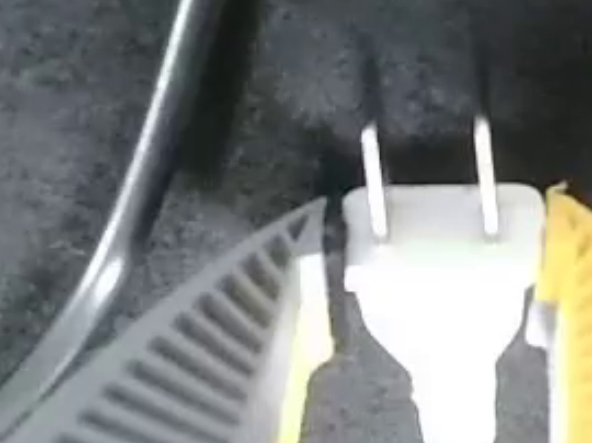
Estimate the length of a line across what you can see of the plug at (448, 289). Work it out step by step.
Real size ≈ 2.0 cm
Opposite edges: (351, 292), (529, 287)
Apparent size = √((529 − 351)² + (292 − 287)²) = 178 px
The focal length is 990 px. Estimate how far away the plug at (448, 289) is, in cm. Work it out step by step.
Depth = focal length × real size / apparent size = 990 × 2.0 / 178 = 11.1 cm
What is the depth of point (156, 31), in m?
0.112
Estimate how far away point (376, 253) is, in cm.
11.2
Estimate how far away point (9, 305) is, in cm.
12.8
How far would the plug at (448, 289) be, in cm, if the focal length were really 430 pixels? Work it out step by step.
Depth = focal length × real size / apparent size = 430 × 2.0 / 178 = 4.8 cm
